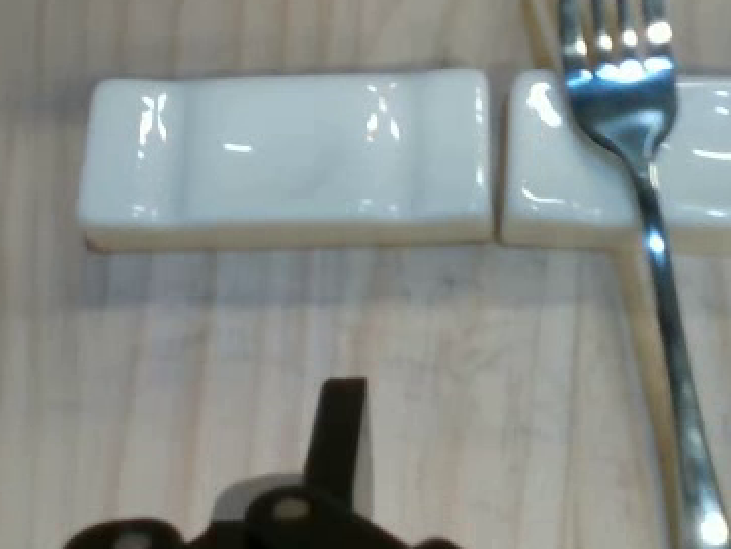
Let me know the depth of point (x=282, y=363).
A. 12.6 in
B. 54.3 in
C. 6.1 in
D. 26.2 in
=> A.
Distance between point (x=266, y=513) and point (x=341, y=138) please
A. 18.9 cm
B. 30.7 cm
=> A.
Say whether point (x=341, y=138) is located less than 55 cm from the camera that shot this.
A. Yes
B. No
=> A.
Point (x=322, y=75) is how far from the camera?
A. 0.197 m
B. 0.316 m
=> B.
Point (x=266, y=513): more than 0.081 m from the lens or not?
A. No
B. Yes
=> B.
